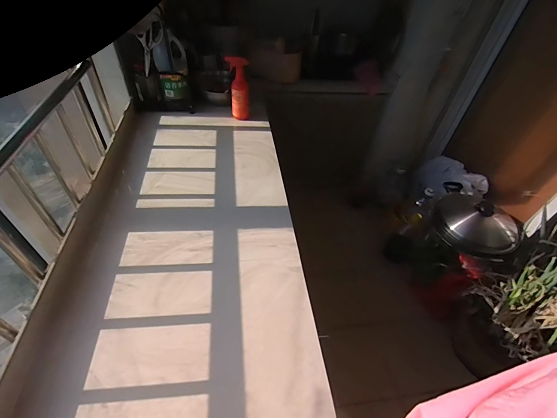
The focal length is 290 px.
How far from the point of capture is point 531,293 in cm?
110.2

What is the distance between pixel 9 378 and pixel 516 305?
1458 mm

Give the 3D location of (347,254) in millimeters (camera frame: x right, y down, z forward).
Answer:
(434, 288, 1823)

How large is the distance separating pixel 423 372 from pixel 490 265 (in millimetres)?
619

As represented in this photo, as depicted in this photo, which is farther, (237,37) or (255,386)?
(237,37)

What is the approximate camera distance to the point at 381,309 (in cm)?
162.5

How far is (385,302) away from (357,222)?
507 mm

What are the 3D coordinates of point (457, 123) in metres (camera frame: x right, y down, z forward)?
(1.209, -0.578, 1.952)

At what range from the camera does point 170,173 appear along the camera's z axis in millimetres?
933

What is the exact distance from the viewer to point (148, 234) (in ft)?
2.451

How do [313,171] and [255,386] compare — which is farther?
[313,171]

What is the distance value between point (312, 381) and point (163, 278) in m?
0.378

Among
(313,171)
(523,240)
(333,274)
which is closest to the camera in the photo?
(523,240)

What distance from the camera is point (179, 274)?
65.4 cm

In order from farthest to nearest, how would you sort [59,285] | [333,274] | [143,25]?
[333,274] → [143,25] → [59,285]

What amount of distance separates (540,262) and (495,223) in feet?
0.754

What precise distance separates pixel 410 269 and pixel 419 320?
29.6 centimetres

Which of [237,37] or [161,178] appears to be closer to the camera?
[161,178]

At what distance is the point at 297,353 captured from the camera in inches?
22.50

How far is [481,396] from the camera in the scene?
0.229 m

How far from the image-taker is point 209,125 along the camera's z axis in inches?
47.27

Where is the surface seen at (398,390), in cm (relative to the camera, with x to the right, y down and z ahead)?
(58.9, 89.5, 142.5)

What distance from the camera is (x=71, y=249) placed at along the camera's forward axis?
65.8 cm
